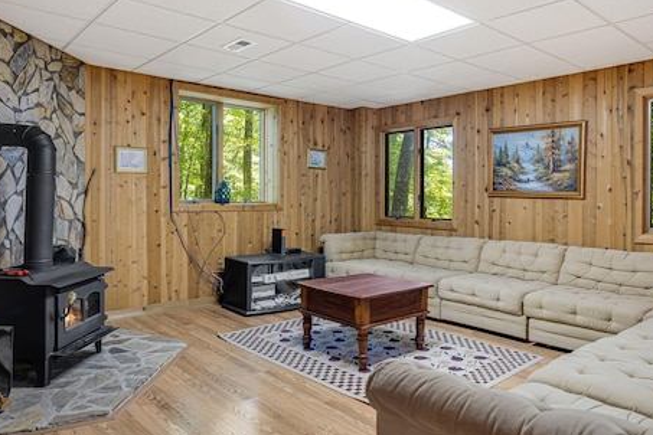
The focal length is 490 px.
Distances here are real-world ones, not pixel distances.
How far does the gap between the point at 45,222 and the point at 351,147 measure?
430cm

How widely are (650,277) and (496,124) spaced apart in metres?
2.38

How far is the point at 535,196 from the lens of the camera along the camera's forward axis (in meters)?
5.14

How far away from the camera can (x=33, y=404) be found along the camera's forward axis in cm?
321

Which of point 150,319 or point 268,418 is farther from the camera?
point 150,319

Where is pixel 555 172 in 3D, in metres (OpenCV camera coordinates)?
(2.45, -0.48, 4.98)

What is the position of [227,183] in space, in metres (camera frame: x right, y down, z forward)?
(-1.19, -0.42, 6.06)

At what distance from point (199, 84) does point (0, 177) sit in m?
2.44

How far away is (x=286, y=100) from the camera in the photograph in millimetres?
6497

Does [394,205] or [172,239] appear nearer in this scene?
[172,239]

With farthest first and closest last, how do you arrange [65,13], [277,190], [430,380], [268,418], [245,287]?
[277,190], [245,287], [65,13], [268,418], [430,380]

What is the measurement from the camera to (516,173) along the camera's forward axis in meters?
5.33

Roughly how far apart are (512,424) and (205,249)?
511 cm

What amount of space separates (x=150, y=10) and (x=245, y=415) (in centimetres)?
277

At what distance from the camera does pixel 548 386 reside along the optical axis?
7.46 feet

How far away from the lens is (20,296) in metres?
3.49

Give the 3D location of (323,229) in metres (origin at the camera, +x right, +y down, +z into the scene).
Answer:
(-0.02, 0.17, 6.99)

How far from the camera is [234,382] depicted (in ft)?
11.6

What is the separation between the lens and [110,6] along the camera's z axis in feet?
11.3

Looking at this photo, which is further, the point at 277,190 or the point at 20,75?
the point at 277,190

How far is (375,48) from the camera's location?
164 inches

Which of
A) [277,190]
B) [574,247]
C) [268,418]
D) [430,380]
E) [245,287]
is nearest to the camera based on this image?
[430,380]

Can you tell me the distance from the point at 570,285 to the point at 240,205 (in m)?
3.87
